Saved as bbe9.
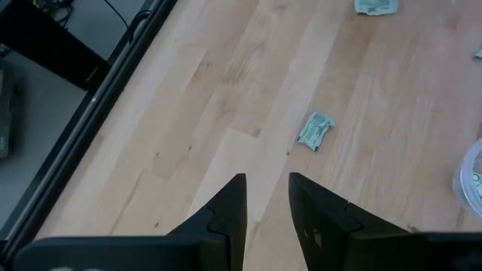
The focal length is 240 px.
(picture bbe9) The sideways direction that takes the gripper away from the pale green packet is left.
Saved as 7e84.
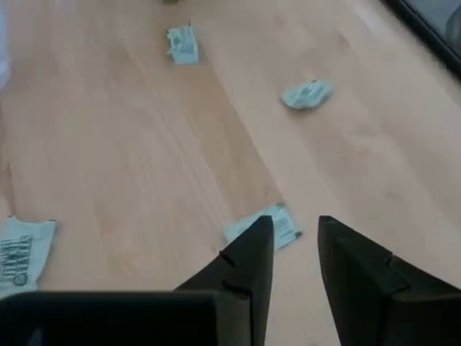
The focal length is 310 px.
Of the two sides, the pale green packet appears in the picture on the left.
